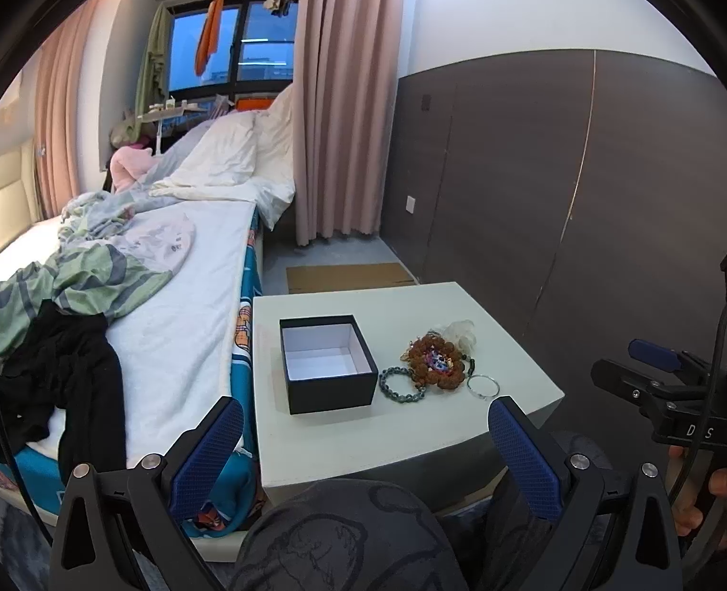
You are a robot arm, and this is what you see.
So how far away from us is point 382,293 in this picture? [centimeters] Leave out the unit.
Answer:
59.1
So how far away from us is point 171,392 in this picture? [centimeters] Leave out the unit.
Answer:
30.8
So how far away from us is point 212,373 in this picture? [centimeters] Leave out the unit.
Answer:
35.5
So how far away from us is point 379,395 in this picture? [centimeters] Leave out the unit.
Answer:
36.5
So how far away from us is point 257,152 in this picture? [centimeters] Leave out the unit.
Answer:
156.7
